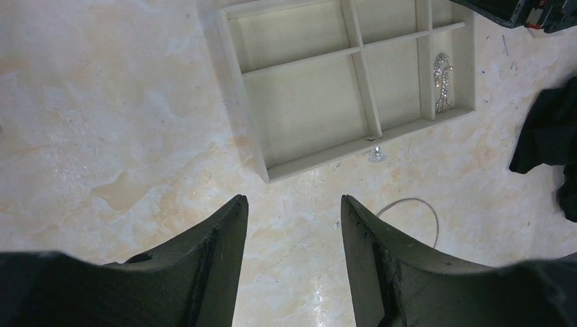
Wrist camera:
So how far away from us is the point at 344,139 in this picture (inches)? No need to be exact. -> The point at 344,139 sits about 11 in away.
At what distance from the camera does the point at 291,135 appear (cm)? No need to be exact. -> That's 26 cm.
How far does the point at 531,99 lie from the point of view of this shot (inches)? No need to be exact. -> 14 in or so.
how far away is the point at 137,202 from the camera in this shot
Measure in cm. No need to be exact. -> 24 cm from the camera.
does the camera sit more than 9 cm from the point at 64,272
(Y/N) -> N
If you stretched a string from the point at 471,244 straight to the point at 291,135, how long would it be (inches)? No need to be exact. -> Around 12 in.
